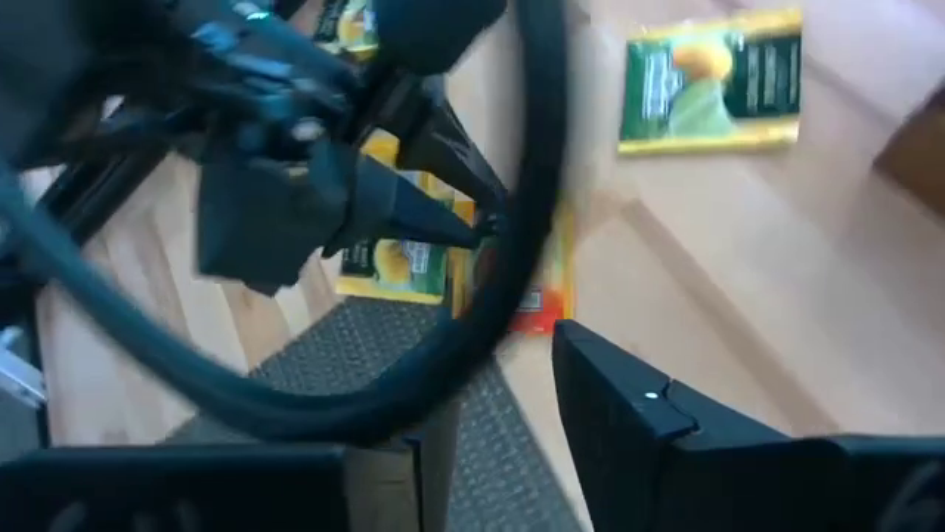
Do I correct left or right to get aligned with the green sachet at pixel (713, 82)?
Right.

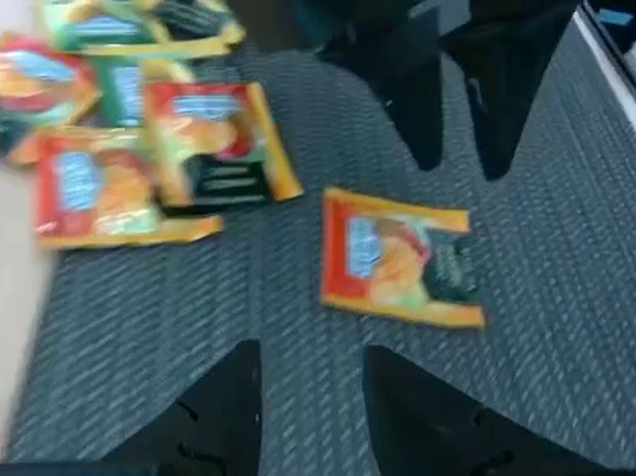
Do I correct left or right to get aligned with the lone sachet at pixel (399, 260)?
Right.

